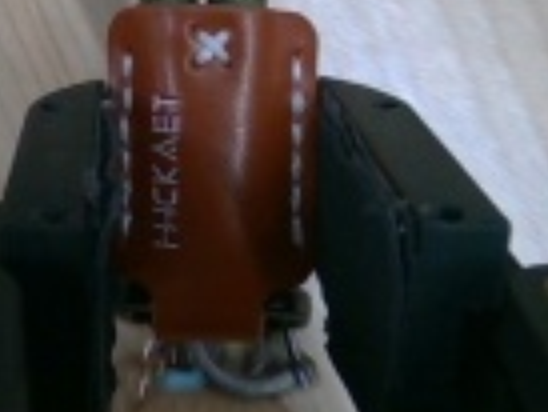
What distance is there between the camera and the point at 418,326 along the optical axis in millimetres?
76

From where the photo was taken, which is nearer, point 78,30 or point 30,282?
point 30,282

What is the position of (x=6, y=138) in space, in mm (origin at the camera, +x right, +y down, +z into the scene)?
(-41, -10, 129)

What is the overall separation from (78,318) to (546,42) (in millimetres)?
95

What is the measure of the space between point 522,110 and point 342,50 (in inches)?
1.15

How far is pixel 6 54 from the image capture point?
0.13m

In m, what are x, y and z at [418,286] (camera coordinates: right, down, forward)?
(0.011, 0.006, 0.074)

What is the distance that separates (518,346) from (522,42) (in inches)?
3.13

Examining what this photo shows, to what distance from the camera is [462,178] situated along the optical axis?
81 millimetres

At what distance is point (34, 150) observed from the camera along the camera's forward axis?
8.0 centimetres

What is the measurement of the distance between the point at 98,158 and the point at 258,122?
15 millimetres

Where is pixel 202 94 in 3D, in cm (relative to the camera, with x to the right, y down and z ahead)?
(-0.7, -1.1, 8.1)

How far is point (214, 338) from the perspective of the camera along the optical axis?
0.08 metres

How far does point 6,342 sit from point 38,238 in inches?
0.40

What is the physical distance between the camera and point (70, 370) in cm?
7.3

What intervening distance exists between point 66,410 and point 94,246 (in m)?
0.01

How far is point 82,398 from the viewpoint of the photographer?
2.94 inches

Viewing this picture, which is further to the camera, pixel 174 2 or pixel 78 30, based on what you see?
pixel 78 30

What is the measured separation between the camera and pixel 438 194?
78mm

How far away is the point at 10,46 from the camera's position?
12.7 cm
